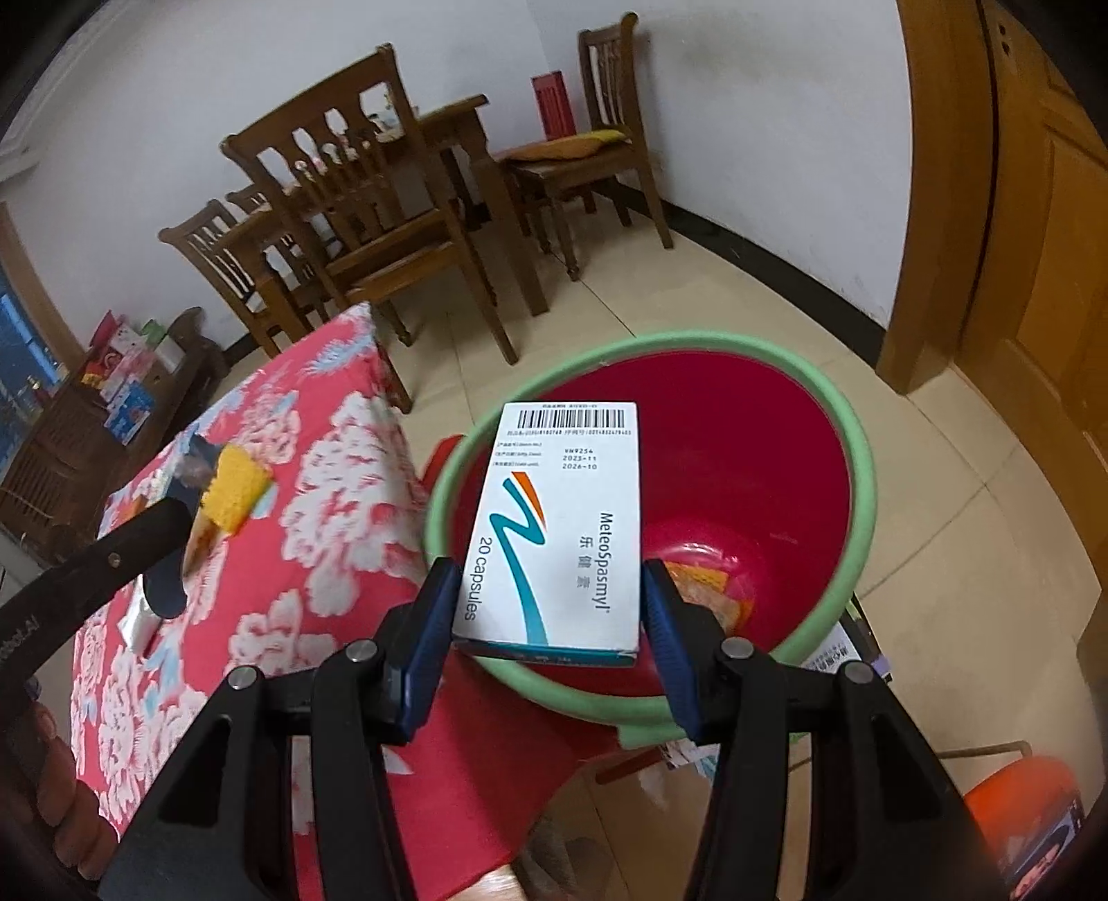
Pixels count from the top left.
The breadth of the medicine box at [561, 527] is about 5 centimeters.
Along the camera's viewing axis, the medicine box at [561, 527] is 12 centimeters out.
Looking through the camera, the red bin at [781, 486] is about 29 centimeters away.
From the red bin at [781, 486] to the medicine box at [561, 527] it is 24 centimeters.
